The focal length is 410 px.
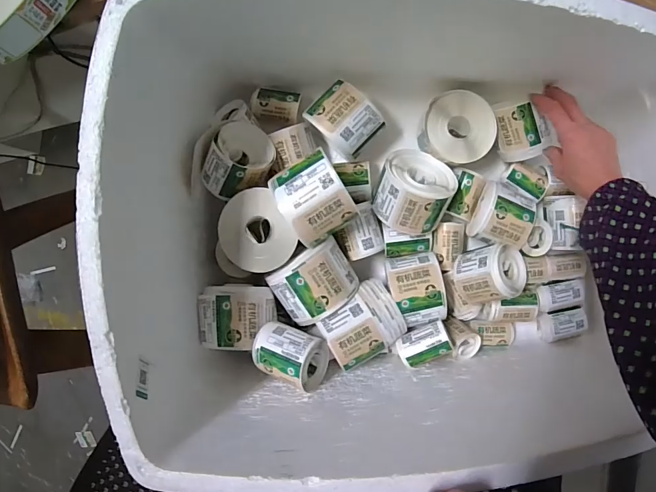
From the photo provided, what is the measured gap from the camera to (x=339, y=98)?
446 mm

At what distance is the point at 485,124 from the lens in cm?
45.8

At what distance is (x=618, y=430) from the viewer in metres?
0.261

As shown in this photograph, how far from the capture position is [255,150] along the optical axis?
1.545ft

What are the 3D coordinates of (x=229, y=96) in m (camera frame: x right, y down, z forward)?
(-0.141, -0.191, 0.508)

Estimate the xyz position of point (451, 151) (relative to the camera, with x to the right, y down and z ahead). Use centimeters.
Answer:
(14.6, -11.6, 47.2)

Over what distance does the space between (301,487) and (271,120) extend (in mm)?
415

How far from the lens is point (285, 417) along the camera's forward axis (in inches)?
14.55

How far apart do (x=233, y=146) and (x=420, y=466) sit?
0.393 metres

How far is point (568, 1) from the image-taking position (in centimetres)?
22.5

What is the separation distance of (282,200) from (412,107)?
22.3cm

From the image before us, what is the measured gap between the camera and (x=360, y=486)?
0.888ft

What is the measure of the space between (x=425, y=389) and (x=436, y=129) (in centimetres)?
29.9

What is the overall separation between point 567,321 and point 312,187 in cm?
38.9

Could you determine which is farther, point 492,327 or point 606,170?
point 492,327

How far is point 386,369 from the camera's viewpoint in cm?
48.2

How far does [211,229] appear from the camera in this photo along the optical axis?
484 millimetres

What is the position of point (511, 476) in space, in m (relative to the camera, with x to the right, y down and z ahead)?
(0.131, 0.184, 0.261)

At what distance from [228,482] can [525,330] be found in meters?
0.470
